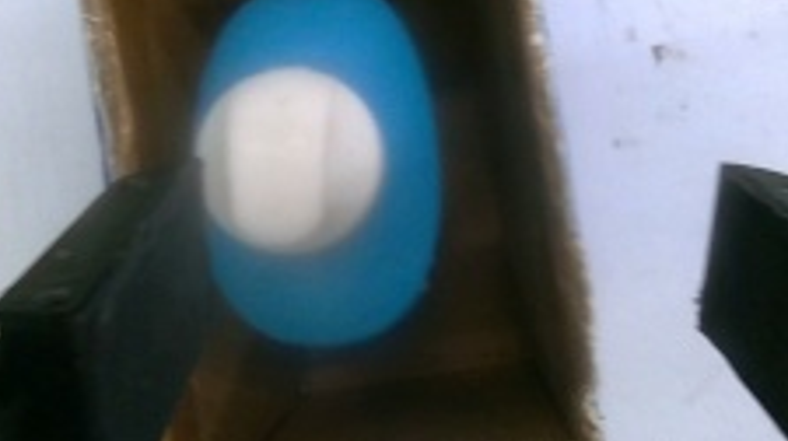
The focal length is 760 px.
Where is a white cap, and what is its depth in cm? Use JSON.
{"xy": [316, 159], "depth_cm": 12.2}
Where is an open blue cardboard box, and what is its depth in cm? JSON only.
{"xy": [534, 89], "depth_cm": 16.1}
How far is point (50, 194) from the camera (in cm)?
34.4
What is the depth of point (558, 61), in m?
0.325
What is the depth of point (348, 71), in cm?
15.0
